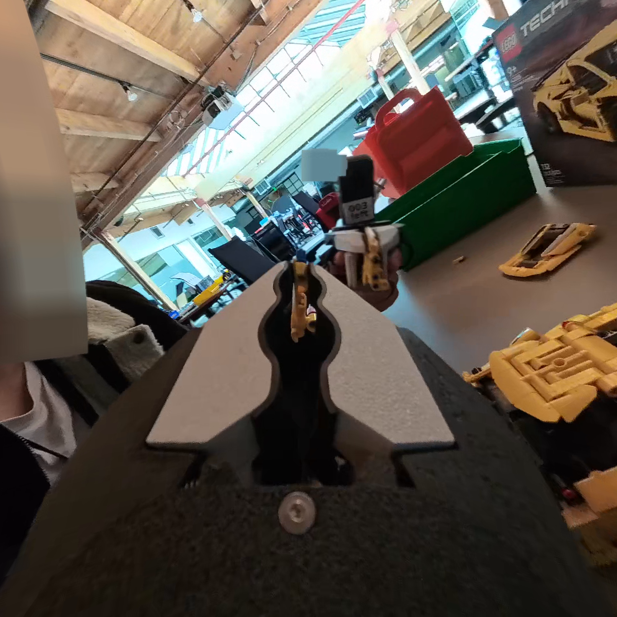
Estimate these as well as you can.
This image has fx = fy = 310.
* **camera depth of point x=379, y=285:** 269 millimeters
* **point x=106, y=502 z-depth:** 55 millimeters
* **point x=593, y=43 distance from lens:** 345 millimeters
